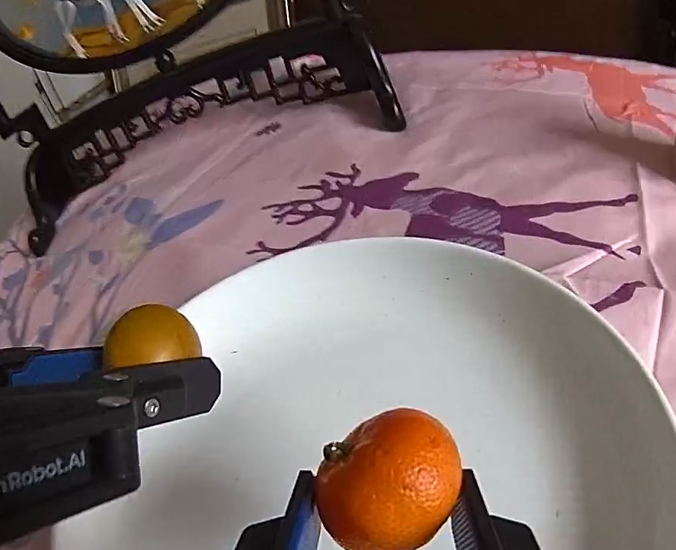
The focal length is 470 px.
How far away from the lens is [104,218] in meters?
0.41

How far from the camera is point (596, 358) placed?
0.530 ft

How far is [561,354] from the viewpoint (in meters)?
0.17

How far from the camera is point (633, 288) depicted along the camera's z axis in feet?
0.66

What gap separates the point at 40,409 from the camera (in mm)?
65

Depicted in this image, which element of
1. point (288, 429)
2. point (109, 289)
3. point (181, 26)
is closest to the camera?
point (288, 429)

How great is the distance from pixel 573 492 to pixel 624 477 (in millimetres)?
21

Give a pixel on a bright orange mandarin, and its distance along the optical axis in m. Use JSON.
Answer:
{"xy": [390, 482], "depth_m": 0.092}

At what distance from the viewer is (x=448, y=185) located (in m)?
0.30

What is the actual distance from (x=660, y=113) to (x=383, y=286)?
0.32m

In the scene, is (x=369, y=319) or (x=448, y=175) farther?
(x=448, y=175)

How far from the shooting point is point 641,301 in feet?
0.64

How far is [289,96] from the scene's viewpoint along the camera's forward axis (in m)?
0.44

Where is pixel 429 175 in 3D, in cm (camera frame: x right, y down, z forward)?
(6.2, -7.0, 31.8)

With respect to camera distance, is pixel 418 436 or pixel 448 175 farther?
pixel 448 175

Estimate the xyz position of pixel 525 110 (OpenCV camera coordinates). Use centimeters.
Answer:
(15.2, -14.6, 36.2)

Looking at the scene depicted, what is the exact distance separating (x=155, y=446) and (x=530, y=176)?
0.906 ft

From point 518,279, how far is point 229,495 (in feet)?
0.52
